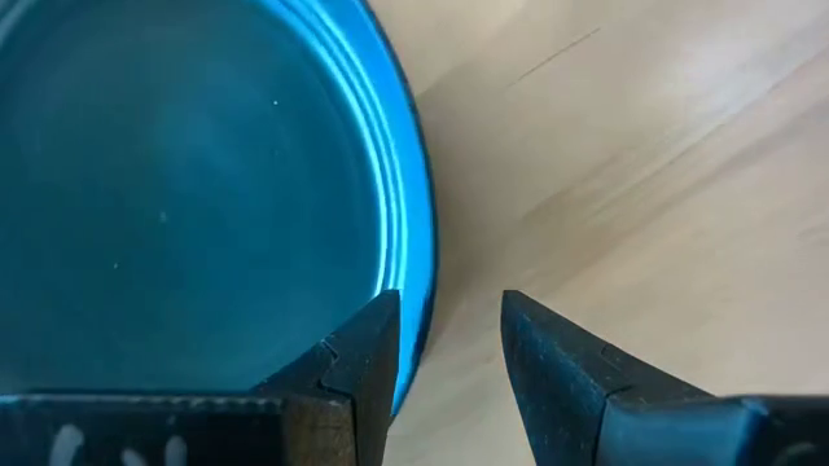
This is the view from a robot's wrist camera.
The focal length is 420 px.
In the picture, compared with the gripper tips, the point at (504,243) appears higher.
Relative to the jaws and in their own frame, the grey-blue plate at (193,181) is 3 inches to the left, 1 inch up and 2 inches forward.
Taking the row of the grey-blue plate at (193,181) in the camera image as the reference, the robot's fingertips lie below it.
